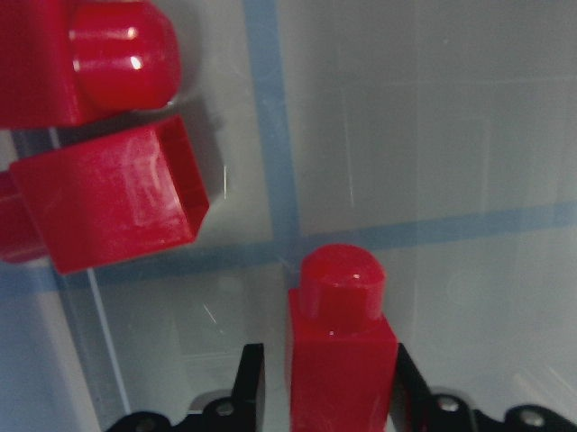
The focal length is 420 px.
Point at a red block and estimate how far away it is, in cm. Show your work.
Position in the image: (119, 197)
Edges: (80, 144), (113, 262)
Size in pixels = √((113 − 80)² + (262 − 144)²) = 123 px
Real size ≈ 3.8 cm
Distance from the camera = focal length × real size / size in pixels = 420 × 3.8 / 123 = 13.0 cm
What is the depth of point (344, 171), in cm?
17.0
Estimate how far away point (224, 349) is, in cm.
19.4
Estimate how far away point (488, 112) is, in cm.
16.8
